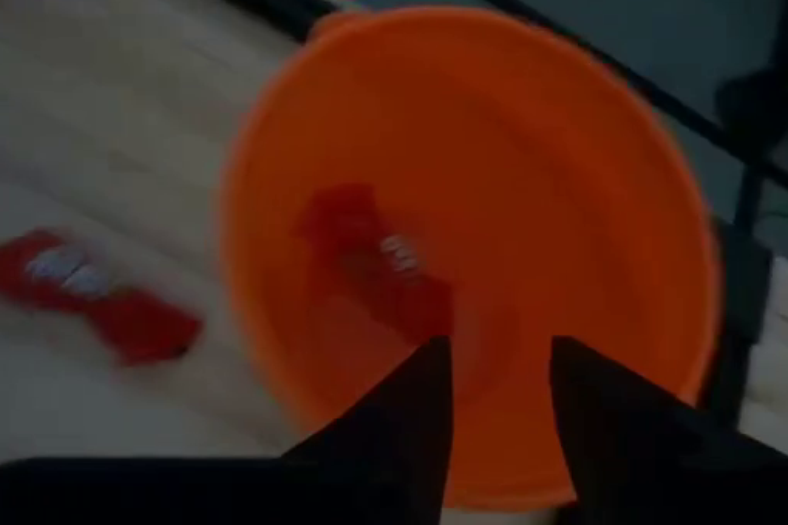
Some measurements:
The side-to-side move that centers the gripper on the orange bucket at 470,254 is 0.006 meters left.
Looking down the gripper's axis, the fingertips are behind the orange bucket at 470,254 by 0.118 meters.
